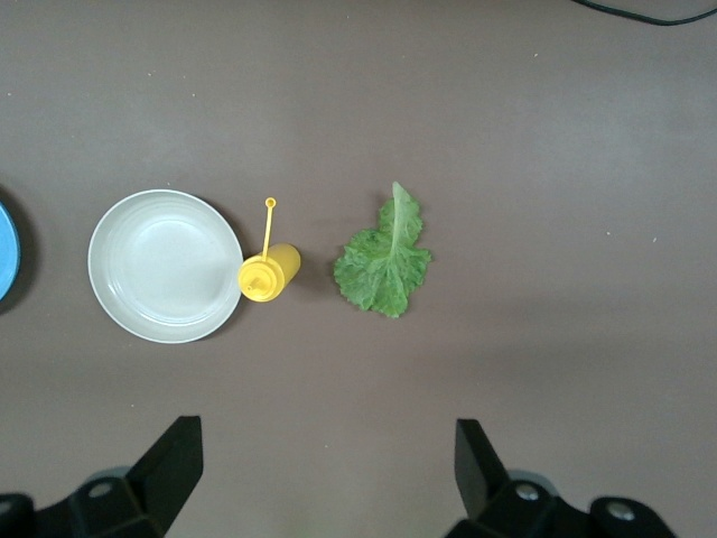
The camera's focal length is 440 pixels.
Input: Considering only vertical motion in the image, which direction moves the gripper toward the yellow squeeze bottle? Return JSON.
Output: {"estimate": "up"}
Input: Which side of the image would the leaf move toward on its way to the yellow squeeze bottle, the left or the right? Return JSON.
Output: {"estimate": "left"}
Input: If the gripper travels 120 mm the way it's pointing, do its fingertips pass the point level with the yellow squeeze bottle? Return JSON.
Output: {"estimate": false}
